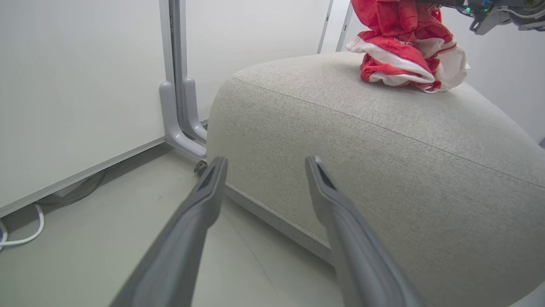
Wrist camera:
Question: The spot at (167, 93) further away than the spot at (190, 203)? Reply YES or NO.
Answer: YES

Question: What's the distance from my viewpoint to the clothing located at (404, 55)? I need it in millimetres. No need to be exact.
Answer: The camera sees the clothing located at (404, 55) at a depth of 295 millimetres.

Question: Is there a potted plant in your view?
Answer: No, I don't see a potted plant.

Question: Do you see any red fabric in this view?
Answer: Yes, there is.

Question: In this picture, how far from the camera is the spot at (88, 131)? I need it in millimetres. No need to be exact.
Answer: The range from the camera to the spot at (88, 131) is 447 millimetres.

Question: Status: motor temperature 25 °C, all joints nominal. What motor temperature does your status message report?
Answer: 25 °C

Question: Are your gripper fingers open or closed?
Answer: My gripper fingers are open.

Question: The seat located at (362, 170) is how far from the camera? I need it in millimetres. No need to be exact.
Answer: The depth at the seat located at (362, 170) is 273 millimetres.

